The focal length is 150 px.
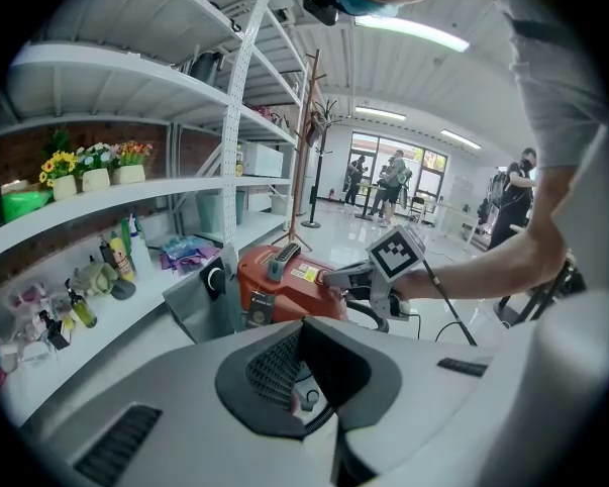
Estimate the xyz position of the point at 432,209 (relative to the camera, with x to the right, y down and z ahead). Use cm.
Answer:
(469.0, -125.5, 457.5)

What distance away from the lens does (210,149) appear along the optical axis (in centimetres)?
113.8

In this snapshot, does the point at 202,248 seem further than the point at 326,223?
No

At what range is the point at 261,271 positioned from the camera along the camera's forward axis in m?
0.326

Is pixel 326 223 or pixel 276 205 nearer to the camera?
pixel 276 205

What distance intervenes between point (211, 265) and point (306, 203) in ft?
8.299

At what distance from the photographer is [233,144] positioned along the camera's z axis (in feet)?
2.243

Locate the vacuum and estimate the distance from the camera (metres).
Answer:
[280, 284], 0.302 metres

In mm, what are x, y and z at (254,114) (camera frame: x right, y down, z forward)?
(-301, -786, 737)

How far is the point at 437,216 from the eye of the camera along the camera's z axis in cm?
430.3

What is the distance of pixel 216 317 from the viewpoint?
354 mm

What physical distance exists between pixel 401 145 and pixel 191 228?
5899mm

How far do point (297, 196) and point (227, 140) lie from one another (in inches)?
24.86

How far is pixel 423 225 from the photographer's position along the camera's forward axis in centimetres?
409.8

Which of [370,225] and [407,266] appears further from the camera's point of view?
[370,225]

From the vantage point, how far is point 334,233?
200.4 cm

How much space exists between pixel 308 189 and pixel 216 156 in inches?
80.63

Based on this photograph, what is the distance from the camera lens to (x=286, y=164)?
7.378 ft
